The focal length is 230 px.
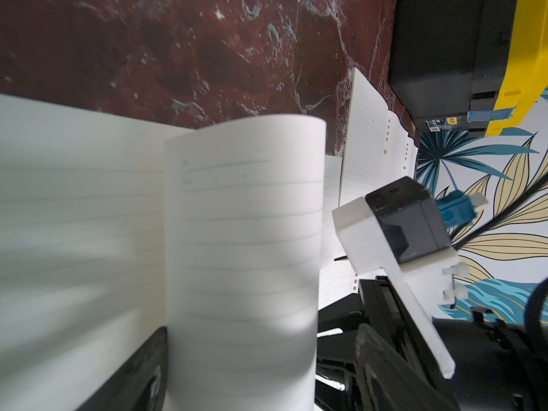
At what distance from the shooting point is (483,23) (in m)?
0.290

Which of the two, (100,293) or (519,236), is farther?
(519,236)

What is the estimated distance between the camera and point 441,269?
121 millimetres

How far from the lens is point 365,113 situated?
30.8 cm

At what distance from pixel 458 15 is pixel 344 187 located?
263mm

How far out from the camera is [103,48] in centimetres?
8.6

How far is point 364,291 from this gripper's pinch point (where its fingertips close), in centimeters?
12.0

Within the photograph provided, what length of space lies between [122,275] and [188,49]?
106mm

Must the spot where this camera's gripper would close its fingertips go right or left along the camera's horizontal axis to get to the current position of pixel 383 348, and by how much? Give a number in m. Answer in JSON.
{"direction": "right", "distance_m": 0.041}

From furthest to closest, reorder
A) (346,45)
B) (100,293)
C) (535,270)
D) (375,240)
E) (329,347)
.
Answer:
1. (535,270)
2. (346,45)
3. (329,347)
4. (375,240)
5. (100,293)

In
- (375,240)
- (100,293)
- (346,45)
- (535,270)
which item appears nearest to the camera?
(100,293)

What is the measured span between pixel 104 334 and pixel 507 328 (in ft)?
0.769

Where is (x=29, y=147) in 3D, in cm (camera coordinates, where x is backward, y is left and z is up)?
(-7.3, 8.2, 1.8)

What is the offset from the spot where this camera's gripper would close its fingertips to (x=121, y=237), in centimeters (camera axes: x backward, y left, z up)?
(-0.3, 6.3, 3.7)

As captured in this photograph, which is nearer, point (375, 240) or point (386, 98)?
point (375, 240)

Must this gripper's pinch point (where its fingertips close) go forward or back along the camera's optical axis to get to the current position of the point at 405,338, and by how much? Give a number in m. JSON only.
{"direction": "forward", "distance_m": 0.053}

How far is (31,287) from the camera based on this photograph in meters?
0.077

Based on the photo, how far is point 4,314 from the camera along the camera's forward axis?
0.072 metres

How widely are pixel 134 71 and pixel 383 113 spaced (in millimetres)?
359

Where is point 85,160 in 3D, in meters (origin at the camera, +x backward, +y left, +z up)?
(-0.085, 0.073, 0.016)

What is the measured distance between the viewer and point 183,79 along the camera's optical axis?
0.112 m

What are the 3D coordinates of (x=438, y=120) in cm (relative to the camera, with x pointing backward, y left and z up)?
(-50.9, -35.0, 17.0)

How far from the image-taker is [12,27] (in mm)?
67

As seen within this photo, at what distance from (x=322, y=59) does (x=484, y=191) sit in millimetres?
691

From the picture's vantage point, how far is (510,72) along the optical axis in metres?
0.286

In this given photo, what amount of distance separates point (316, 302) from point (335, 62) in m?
0.223
